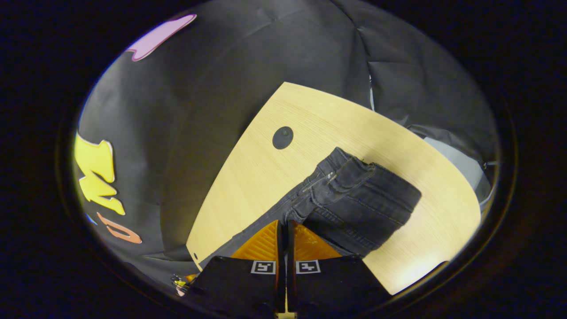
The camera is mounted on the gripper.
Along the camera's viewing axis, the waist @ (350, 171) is 7.4 in out.
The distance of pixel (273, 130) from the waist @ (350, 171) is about 8.6 in.
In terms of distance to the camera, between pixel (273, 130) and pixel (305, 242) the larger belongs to pixel (273, 130).
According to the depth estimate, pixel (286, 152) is 11.8 in from the camera.
